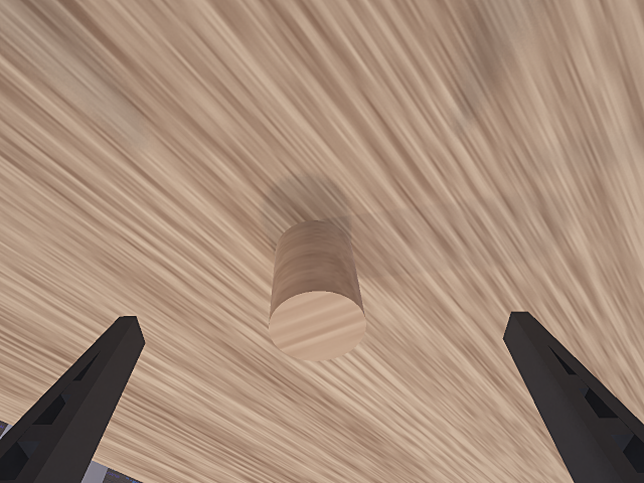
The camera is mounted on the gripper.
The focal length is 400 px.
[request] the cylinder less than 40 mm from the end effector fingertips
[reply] yes
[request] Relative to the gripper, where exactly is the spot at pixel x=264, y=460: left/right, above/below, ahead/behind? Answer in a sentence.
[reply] I can touch the spot at pixel x=264, y=460 with my fingertips by moving 39 mm to the left, 191 mm down and 72 mm forward.
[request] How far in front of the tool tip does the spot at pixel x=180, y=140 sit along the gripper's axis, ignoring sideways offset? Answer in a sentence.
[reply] The spot at pixel x=180, y=140 lies ahead of the gripper tips, along the gripper axis, by 65 mm.
